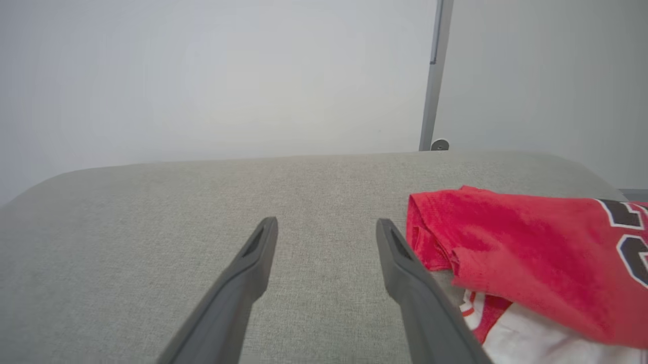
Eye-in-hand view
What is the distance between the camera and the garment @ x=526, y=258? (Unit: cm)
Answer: Depth: 19.1 cm.
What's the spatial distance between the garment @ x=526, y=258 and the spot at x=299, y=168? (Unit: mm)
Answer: 301 mm or so.
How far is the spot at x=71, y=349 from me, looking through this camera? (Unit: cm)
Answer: Somewhere near 21.4 cm.
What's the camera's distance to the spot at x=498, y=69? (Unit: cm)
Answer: It's about 55.7 cm away.
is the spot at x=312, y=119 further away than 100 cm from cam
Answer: No.
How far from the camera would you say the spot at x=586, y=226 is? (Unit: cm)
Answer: I'd say 18.6 cm.
